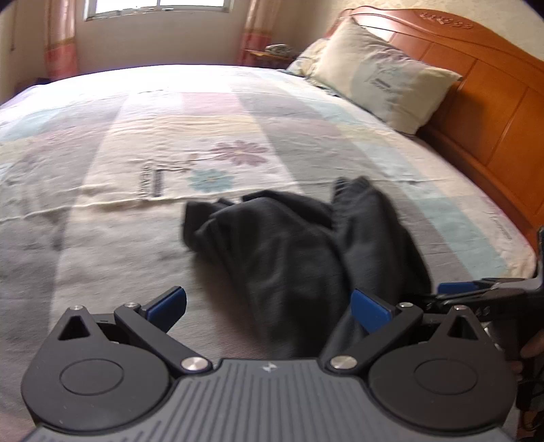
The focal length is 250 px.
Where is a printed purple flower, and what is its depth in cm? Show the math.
Location: (240, 152)
Edge pixels: (211, 151), (256, 153)
Size in pixels = sqrt((256 - 211)^2 + (153 - 151)^2) = 45 px
True size: about 8.5 cm
Depth = focal length * true size / size in pixels = 250 * 8.5 / 45 = 47.2 cm
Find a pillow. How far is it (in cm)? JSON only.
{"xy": [401, 89], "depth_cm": 74.5}
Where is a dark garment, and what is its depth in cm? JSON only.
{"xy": [276, 247], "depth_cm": 19.9}
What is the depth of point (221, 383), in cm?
5.4
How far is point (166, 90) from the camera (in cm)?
69.5
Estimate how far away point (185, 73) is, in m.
0.930
